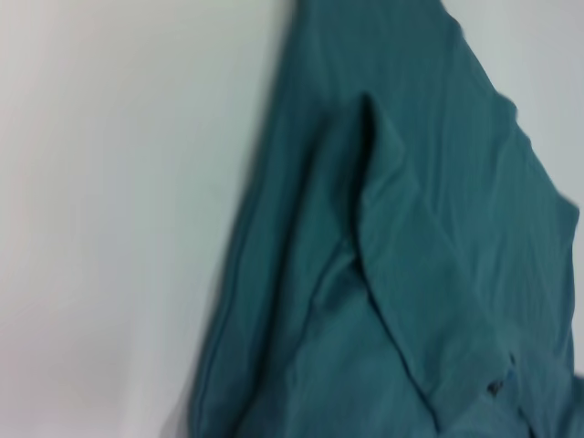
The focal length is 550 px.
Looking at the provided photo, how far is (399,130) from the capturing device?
0.37 metres

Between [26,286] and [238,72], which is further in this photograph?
[238,72]

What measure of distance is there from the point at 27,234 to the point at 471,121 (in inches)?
15.83

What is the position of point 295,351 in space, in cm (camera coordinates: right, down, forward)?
(0.4, 5.8, 25.0)

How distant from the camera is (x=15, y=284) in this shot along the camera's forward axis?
0.17 meters

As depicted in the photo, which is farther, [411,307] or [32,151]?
[411,307]

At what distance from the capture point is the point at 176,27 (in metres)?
0.24

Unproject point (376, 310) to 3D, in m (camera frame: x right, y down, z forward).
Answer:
(0.052, 0.051, 0.319)

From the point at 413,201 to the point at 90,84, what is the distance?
0.22m

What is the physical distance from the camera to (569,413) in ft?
1.84

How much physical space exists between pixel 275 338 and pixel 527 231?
1.340 feet

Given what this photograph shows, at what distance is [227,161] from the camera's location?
0.816 ft

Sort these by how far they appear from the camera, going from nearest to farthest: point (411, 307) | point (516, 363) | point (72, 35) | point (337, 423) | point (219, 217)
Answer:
point (72, 35) < point (219, 217) < point (337, 423) < point (411, 307) < point (516, 363)

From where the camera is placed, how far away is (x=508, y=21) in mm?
626

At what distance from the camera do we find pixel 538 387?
52.2 cm

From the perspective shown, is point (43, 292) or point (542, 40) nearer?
point (43, 292)

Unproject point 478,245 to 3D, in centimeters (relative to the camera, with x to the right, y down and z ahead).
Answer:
(15.8, 1.9, 45.9)

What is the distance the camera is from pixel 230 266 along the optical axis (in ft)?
0.78

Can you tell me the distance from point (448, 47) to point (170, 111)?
1.030 ft

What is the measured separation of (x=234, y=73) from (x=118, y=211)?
96 millimetres

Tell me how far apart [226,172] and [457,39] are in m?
0.32

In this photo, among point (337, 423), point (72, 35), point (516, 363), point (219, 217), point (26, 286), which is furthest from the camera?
point (516, 363)

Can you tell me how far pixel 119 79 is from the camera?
21.1 centimetres
